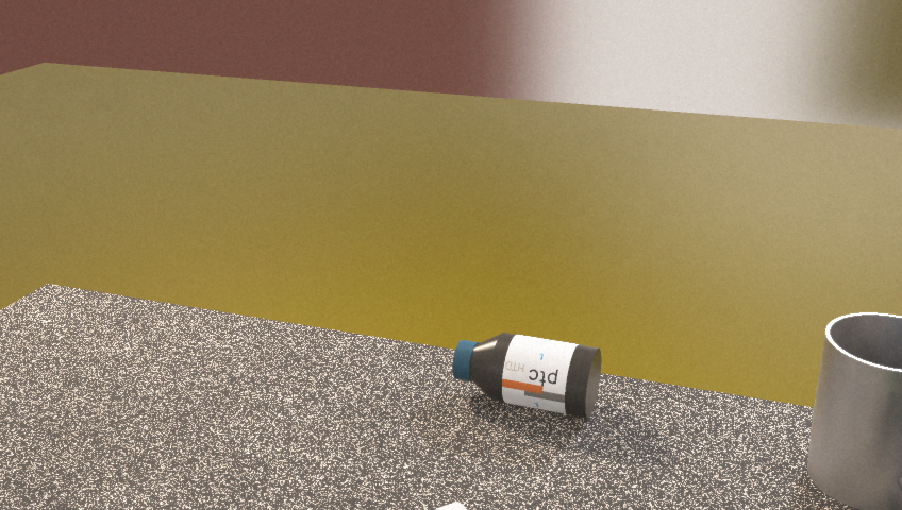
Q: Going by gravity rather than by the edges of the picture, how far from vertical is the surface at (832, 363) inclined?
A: Around 0 degrees
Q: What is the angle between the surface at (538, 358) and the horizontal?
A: Around 35 degrees
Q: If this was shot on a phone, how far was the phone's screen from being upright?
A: Around 23 degrees
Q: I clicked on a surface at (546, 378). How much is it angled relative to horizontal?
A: Around 66 degrees
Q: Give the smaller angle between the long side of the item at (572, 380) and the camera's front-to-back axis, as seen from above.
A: Around 70 degrees
